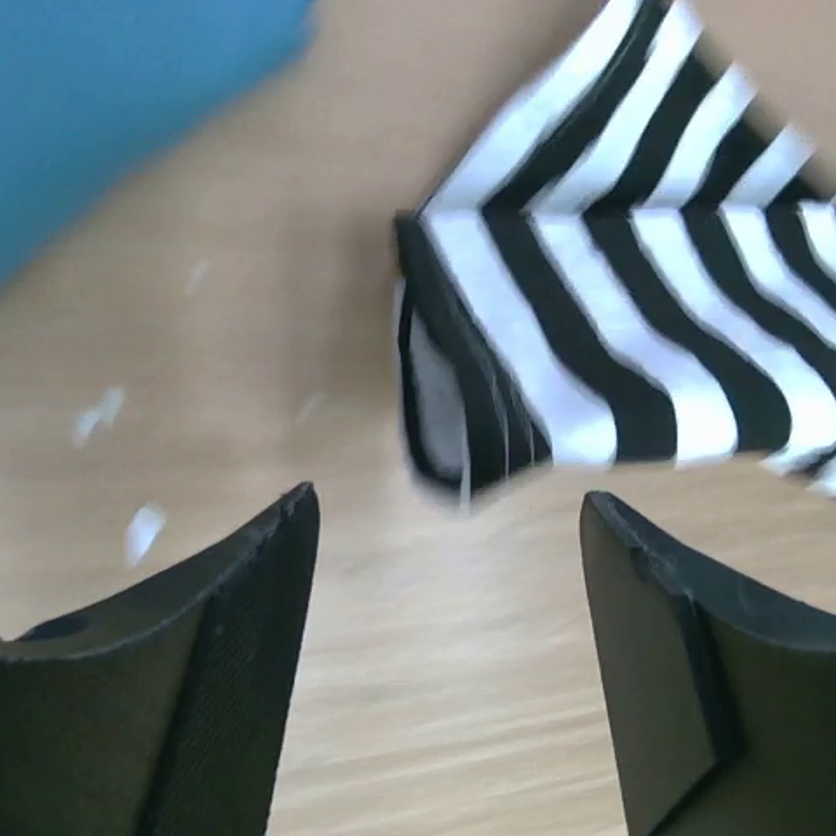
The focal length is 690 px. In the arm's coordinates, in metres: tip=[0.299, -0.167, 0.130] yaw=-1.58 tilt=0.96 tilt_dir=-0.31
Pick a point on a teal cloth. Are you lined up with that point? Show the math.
Teal cloth: pixel (40, 96)
Where the gripper would land, going straight down: (337, 475)
Offset right in the image ≈ -0.090 m
Offset up in the image ≈ 0.107 m
Image right, in the arm's axes = (cos(yaw), sin(yaw)) = (cos(-1.58), sin(-1.58)) = (-0.009, -1.000)
Image up, in the arm's axes = (-sin(yaw), cos(yaw)) = (1.000, -0.009)
Move = offset right × image right + offset up × image up = -0.090 × (-0.009, -1.000) + 0.107 × (1.000, -0.009) = (0.108, 0.089) m
Goal = tip + move = (0.299, -0.167) + (0.108, 0.089) = (0.407, -0.078) m
Distance to move = √(0.108² + 0.089²) = 0.140 m
Lined up (within 0.02 m)? 0.140 ≥ 0.02, so no
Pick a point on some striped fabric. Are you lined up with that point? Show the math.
Striped fabric: pixel (601, 192)
Where the gripper would land, going straight down: (337, 475)
Offset right in the image ≈ 0.105 m
Offset up in the image ≈ 0.115 m
Image right, in the arm's axes = (cos(yaw), sin(yaw)) = (cos(-1.58), sin(-1.58)) = (-0.009, -1.000)
Image up, in the arm's axes = (-sin(yaw), cos(yaw)) = (1.000, -0.009)
Move = offset right × image right + offset up × image up = 0.105 × (-0.009, -1.000) + 0.115 × (1.000, -0.009) = (0.114, -0.106) m
Goal = tip + move = (0.299, -0.167) + (0.114, -0.106) = (0.413, -0.273) m
Distance to move = √(0.114² + (-0.106)²) = 0.156 m
Lined up (within 0.02 m)? 0.156 ≥ 0.02, so no
